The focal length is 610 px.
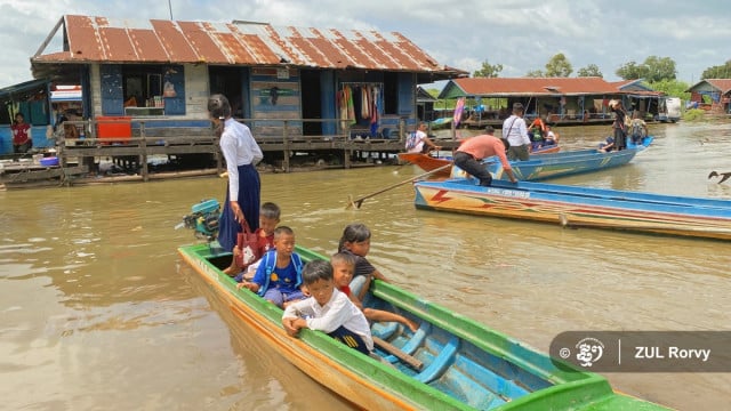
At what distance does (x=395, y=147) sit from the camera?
17953 mm

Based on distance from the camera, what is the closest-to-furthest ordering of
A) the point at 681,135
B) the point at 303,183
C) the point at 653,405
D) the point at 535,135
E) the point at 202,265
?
the point at 653,405 → the point at 202,265 → the point at 303,183 → the point at 535,135 → the point at 681,135

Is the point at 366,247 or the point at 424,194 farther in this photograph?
the point at 424,194

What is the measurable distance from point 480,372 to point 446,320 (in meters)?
0.44

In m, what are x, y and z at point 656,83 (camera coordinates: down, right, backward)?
(-12.29, 29.37, -61.34)

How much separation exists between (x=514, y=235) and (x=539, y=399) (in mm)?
5946

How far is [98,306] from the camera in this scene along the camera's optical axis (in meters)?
5.87

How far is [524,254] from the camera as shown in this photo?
7488mm

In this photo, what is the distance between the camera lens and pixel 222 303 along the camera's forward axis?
5777 millimetres

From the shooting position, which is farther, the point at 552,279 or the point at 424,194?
the point at 424,194

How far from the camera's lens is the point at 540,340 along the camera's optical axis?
4.72 metres

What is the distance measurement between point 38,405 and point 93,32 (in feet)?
45.7

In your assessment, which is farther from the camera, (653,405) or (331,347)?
(331,347)

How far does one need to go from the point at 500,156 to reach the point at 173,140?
9392 mm

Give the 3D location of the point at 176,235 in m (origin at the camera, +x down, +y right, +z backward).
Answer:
(0.44, -2.75, -8.84)

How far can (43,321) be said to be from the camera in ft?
18.0

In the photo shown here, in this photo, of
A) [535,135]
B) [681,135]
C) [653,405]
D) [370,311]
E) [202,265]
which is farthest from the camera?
[681,135]

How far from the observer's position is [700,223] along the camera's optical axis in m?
7.59

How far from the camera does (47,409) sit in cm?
389

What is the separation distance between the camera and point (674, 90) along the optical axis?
57.6 metres

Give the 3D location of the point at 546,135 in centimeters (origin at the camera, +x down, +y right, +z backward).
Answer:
(-206, 530, -1777)

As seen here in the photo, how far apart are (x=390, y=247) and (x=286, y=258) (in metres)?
3.38

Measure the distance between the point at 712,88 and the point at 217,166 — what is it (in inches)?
1962
